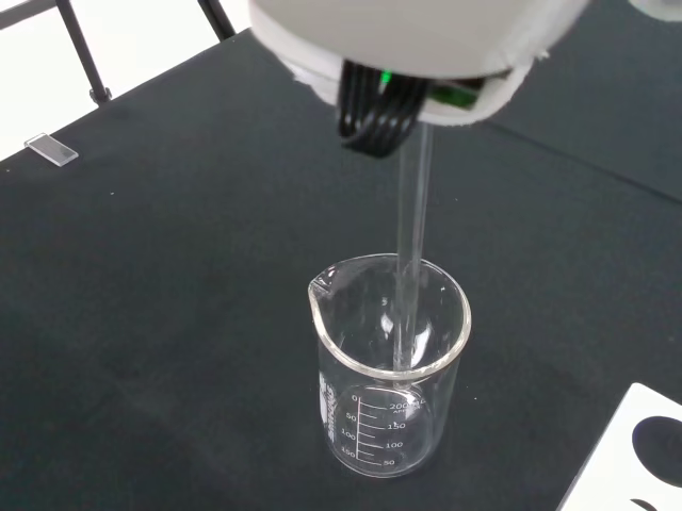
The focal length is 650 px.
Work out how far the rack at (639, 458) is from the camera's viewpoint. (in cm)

I'd estimate 24.8 centimeters.

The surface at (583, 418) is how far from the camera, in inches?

Roughly 14.1 inches.

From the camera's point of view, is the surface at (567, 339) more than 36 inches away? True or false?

false

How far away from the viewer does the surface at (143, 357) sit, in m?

0.386 meters, roughly.

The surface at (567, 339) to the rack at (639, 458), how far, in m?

They're about 0.152 meters apart.

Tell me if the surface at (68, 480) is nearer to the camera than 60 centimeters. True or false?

true

